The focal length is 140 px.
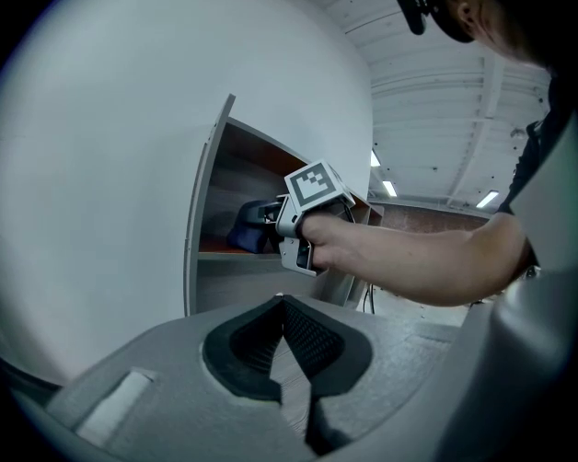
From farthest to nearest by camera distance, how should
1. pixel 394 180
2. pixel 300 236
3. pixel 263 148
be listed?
pixel 394 180 → pixel 263 148 → pixel 300 236

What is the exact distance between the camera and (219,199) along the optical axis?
1.025ft

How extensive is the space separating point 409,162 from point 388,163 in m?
0.499

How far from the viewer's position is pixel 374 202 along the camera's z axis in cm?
527.5

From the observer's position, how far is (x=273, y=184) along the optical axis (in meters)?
0.401

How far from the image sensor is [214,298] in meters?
0.344

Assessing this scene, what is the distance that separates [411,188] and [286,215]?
214.22 inches

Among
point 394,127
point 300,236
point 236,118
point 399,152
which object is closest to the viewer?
point 300,236

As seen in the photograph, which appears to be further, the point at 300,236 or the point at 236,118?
the point at 236,118

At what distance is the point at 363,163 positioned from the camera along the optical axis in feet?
2.605

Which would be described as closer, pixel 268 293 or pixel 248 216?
pixel 248 216

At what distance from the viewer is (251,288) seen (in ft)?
1.383

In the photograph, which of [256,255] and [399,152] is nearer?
[256,255]

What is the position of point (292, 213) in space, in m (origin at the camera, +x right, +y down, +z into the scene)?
(0.004, -0.024, 0.191)

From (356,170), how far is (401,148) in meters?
2.671

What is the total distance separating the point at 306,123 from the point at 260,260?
1.703 feet

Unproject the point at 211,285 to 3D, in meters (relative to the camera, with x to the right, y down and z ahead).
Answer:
(-0.208, 0.148, 0.331)

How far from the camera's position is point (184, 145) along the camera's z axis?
23.7 centimetres

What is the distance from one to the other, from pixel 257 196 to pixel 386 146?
3.257 meters

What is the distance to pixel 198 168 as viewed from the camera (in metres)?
0.265

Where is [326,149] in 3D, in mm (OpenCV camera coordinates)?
(161, -350, 536)

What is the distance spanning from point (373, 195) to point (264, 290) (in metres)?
6.055

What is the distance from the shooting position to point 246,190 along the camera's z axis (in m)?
0.351
